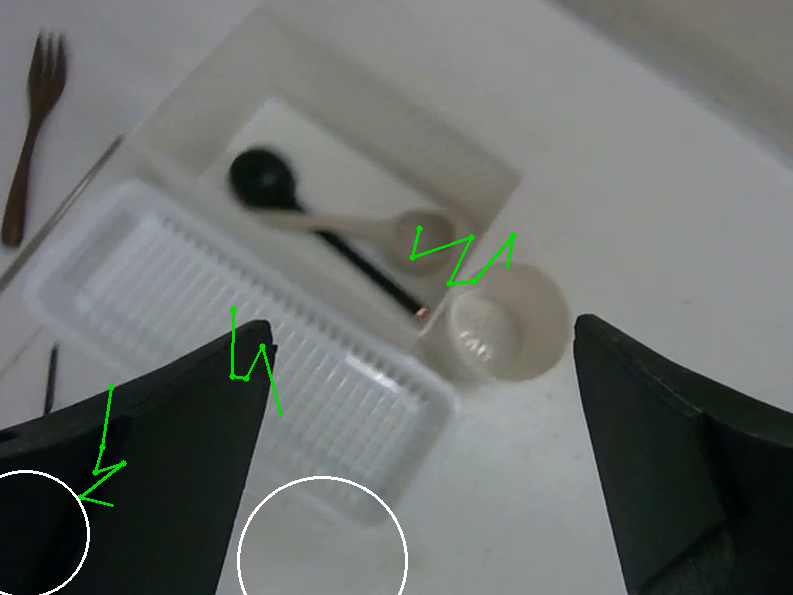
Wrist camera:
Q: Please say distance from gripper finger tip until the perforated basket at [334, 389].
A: ~254 millimetres
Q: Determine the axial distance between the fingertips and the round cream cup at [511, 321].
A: ~150 millimetres
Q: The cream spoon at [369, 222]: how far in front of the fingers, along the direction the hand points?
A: ~208 millimetres
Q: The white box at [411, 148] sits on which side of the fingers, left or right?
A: left
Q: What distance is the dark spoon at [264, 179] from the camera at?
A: ~392 millimetres
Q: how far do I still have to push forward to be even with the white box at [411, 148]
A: ~230 millimetres
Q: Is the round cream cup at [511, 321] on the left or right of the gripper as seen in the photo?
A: right
